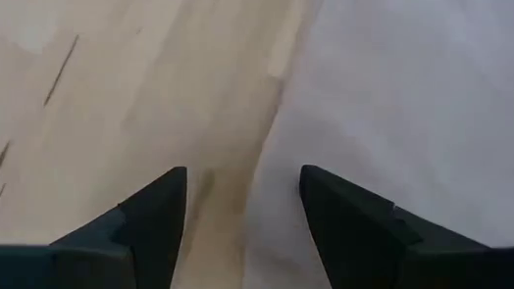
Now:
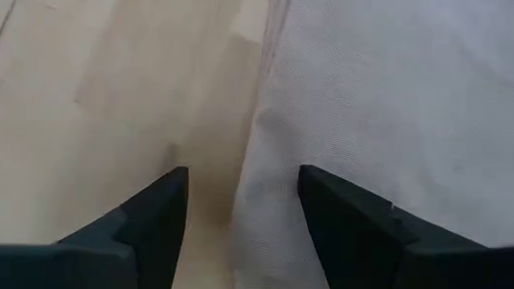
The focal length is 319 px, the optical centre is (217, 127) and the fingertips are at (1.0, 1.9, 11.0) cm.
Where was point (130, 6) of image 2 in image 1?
[176, 44]
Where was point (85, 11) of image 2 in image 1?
[136, 48]
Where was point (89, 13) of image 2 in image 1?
[140, 50]
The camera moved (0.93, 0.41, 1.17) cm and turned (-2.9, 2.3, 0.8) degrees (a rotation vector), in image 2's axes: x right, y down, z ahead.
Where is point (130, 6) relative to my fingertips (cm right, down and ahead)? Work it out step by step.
Same point in image 1: (176, 44)
Lens distortion: small
Without the rotation = (176, 44) rotated by (2.9, -2.3, -0.8) degrees = (161, 27)
Parallax in x = 161 - 130 = 31 px
Pixels from centre = 161 - 217 = -56 px
Depth = (focal length * move right - pixels from centre * move ahead) / parallax = (319 * 0.93 - (-56) * 1.17) / 31 = (296.67 - (-65.52)) / 31 = 362.19 / 31 = 11.7 cm
Right of the camera = (x - centre x) * depth / focal length = (130 - 217) * 11.7 / 319 = -3.2 cm
Down from the camera = (y - centre y) * depth / focal length = (6 - 127) * 11.7 / 319 = -4.4 cm
From the fingertips = (right, down, depth) - fingertips = (-3.2, -4.4, 11.7) - (1.0, 1.9, 11.0) = (-4.2, -6.3, 0.7) cm
Would the fingertips close on that exact spot? no
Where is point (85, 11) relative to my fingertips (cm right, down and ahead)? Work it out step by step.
Same point in image 1: (136, 48)
Lens distortion: small
Without the rotation = (136, 48) rotated by (2.9, -2.3, -0.8) degrees = (120, 31)
Parallax in x = 120 - 85 = 35 px
Pixels from centre = 120 - 217 = -97 px
Depth = (focal length * move right - pixels from centre * move ahead) / parallax = (319 * 0.93 - (-97) * 1.17) / 35 = (296.67 - (-113.49)) / 35 = 410.16 / 35 = 11.7 cm
Right of the camera = (x - centre x) * depth / focal length = (85 - 217) * 11.7 / 319 = -4.8 cm
Down from the camera = (y - centre y) * depth / focal length = (11 - 127) * 11.7 / 319 = -4.3 cm
From the fingertips = (right, down, depth) - fingertips = (-4.8, -4.3, 11.7) - (1.0, 1.9, 11.0) = (-5.8, -6.2, 0.7) cm
Would the fingertips close on that exact spot? no
